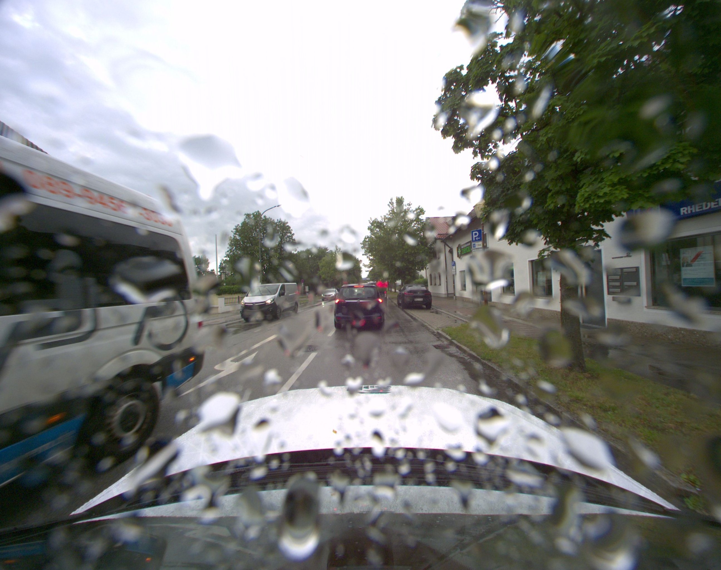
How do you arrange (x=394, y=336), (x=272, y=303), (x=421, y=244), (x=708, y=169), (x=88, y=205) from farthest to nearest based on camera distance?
(x=421, y=244) → (x=272, y=303) → (x=394, y=336) → (x=708, y=169) → (x=88, y=205)

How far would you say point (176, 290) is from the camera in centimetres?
296

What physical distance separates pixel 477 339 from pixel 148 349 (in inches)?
256

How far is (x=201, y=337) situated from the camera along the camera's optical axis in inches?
137

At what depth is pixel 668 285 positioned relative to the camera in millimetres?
6794

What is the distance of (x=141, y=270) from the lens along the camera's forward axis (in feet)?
8.62

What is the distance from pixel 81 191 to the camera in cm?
227

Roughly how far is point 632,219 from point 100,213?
10.2 m

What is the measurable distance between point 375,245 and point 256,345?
2428 cm

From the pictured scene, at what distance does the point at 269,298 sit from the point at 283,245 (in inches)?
856

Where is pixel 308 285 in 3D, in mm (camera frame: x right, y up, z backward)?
(-10337, -304, -48831)

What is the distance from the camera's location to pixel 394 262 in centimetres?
2865

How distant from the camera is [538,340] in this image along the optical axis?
669 cm

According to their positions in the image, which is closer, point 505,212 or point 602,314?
point 505,212

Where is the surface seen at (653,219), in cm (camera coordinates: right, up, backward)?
(665, 145, -623)

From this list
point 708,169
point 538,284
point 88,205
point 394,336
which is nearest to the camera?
point 88,205

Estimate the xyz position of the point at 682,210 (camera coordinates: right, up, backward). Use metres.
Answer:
(6.77, 1.53, -5.76)

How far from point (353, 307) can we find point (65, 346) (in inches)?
288

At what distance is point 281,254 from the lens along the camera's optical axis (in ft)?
109

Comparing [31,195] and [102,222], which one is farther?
[102,222]

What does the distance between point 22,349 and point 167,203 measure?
6.70 ft

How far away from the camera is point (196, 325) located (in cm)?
336

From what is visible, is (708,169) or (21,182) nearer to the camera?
(21,182)
